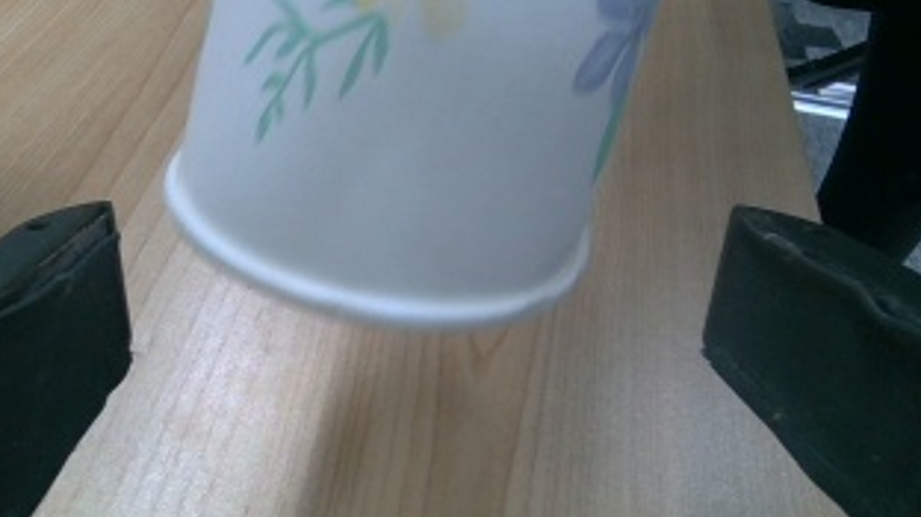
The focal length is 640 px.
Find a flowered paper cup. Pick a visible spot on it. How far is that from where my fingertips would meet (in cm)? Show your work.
Where the fingertips would meet: at (435, 251), depth ≈ 11.2 cm
Flowered paper cup: at (435, 10), depth ≈ 7.1 cm
Ahead = object depth - fingertip depth = 7.1 - 11.2 = -4.1 cm
Right of the fingertips ≈ -0.3 cm
Down from the fingertips ≈ -2.7 cm
Distance = sqrt(ahead^2 + right^2 + down^2) = sqrt((-4.1)^2 + (-0.3)^2 + (-2.7)^2) = 4.9 cm
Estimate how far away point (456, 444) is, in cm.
15.6
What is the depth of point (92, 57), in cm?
23.8
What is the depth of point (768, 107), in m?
0.235
